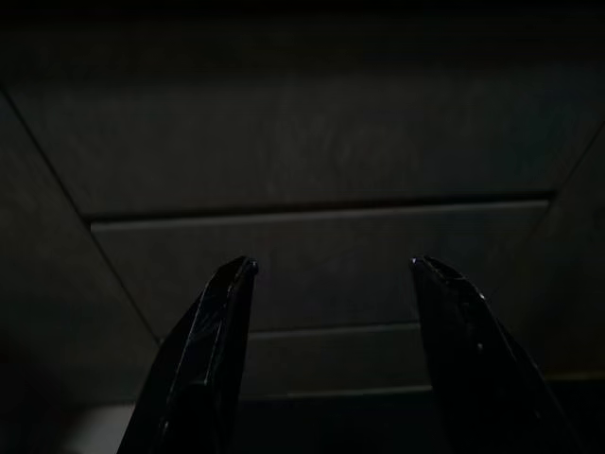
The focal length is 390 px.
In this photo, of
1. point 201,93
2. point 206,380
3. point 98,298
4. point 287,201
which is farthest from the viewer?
point 98,298

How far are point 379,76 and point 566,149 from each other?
20.1 cm

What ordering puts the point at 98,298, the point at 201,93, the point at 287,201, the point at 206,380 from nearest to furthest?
the point at 206,380 < the point at 201,93 < the point at 287,201 < the point at 98,298

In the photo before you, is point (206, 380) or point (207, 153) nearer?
point (206, 380)

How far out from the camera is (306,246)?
1.432 feet

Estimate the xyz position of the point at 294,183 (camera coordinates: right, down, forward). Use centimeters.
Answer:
(-0.9, -3.9, 36.9)

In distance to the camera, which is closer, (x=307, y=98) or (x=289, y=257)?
(x=307, y=98)

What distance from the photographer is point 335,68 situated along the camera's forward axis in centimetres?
28.6

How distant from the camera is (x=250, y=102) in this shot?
0.304 meters

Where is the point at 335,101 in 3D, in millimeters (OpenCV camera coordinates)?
(25, -98, 307)

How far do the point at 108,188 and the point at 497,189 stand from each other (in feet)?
1.250

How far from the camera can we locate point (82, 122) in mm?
311

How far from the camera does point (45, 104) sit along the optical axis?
11.75 inches

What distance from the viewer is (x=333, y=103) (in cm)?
30.7

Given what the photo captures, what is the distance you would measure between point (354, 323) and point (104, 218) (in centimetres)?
36.3

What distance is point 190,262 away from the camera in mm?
449

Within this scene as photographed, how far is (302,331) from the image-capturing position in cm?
58.1

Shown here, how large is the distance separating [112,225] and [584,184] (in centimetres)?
48.5

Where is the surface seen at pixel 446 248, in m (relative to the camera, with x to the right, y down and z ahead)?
(0.167, 0.028, 0.451)

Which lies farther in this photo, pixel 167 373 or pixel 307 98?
pixel 307 98

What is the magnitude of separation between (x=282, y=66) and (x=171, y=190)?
0.533 feet

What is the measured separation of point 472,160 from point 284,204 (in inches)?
7.22

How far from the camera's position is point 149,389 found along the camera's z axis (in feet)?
0.212
